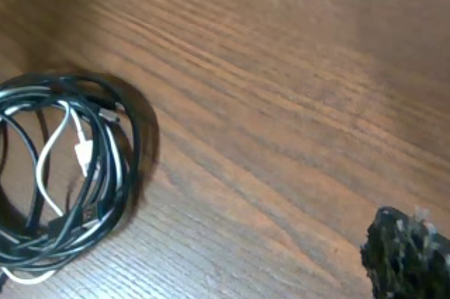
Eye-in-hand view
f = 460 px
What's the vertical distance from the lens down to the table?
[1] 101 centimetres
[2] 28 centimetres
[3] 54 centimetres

[2] 28 centimetres

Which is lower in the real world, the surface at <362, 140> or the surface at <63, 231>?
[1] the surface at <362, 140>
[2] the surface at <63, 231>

[1] the surface at <362, 140>

